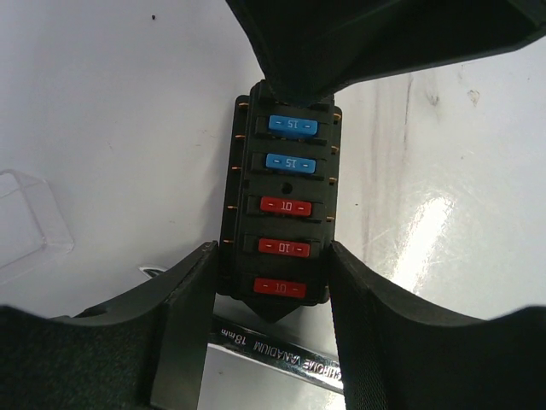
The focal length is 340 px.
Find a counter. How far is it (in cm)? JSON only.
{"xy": [111, 102], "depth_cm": 16.3}
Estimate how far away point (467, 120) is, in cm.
17.9
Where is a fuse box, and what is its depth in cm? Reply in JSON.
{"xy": [277, 205], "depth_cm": 13.4}
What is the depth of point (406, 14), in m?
0.079
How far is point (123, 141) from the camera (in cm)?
16.1
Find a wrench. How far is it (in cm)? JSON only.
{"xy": [273, 354], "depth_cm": 15.0}
